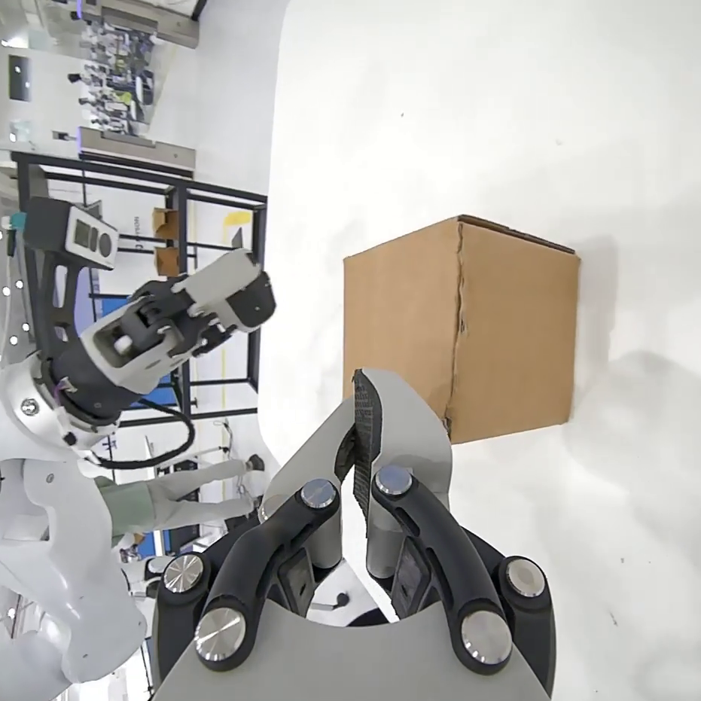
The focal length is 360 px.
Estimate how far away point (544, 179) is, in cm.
17.7
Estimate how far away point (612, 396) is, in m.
0.161
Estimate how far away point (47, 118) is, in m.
3.858
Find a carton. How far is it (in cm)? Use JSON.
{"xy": [469, 331], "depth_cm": 13.4}
